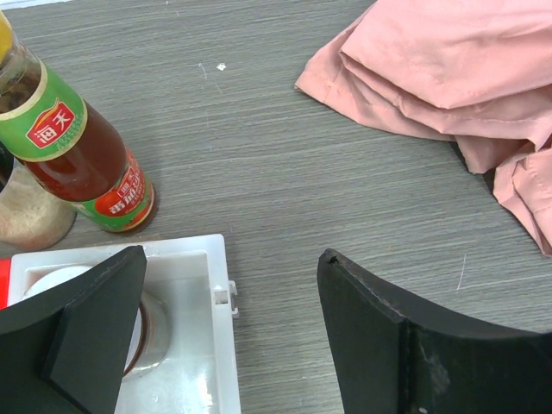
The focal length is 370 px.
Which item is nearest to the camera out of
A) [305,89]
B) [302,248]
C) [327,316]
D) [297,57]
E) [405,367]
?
[405,367]

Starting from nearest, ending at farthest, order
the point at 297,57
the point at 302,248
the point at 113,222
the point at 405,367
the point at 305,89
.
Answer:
the point at 405,367 → the point at 113,222 → the point at 302,248 → the point at 305,89 → the point at 297,57

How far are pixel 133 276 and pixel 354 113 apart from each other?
24.7 cm

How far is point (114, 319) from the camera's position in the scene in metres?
0.111

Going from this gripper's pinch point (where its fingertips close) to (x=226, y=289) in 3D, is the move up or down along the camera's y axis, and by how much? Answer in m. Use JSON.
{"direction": "down", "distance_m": 0.024}

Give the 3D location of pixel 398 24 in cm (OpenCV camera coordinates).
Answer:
(9.0, -13.6, 28.8)

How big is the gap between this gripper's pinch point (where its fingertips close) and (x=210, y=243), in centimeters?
5.8

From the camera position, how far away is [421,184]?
30.8 centimetres

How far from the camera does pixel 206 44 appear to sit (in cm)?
34.4

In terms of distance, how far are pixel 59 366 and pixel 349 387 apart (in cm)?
7.9

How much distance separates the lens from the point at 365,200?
30.2 centimetres

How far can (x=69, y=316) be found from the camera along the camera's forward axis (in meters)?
0.080

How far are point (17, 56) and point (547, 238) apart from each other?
1.116 ft

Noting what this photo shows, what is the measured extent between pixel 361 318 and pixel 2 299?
0.631ft

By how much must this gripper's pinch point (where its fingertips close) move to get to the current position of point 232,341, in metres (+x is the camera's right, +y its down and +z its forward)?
(-0.003, 0.049, 0.041)

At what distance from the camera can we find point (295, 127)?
0.320m

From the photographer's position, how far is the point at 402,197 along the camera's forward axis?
0.304 meters

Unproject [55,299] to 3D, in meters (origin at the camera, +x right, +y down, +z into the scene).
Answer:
(-0.054, 0.023, 0.086)

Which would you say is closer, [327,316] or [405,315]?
[405,315]

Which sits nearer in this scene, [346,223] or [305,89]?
[346,223]

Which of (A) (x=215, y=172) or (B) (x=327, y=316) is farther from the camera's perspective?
(A) (x=215, y=172)

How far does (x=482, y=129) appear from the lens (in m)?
0.277

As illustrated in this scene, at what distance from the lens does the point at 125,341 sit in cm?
12.2

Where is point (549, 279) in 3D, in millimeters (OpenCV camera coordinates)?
(196, 52, 289)

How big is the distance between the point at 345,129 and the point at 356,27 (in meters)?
0.083

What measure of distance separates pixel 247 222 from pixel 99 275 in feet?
0.616

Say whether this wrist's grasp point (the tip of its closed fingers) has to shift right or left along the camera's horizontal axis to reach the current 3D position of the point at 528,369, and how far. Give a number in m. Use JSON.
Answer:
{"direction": "right", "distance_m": 0.051}
